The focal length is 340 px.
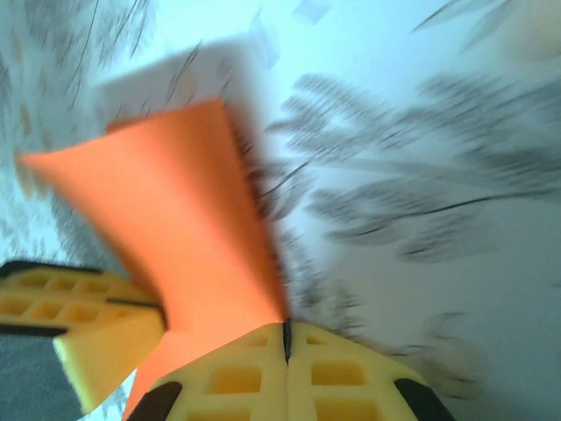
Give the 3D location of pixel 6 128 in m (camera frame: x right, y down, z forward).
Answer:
(-0.214, -0.063, 0.261)

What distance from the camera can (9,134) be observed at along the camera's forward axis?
261 mm

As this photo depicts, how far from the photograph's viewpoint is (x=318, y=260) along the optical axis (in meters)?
0.084

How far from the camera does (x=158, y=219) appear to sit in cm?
11.0

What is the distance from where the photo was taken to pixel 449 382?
68 millimetres

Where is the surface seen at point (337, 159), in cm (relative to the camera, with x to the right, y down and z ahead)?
(1.2, -1.1, 7.4)

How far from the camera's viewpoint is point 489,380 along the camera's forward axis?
63mm

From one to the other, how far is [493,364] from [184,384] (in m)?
0.057

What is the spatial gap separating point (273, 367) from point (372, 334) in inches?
0.98

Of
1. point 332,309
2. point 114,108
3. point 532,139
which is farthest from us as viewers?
point 114,108

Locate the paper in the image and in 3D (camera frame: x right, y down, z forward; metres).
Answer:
(183,228), at (-0.030, 0.006, 0.104)

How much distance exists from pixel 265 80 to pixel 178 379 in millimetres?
68

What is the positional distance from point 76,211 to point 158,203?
0.395 feet

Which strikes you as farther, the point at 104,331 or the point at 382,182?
the point at 104,331

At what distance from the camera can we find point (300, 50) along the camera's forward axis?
0.244ft

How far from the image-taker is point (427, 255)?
0.066m

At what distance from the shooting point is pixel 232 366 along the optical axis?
0.231ft

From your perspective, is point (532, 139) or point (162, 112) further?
point (162, 112)
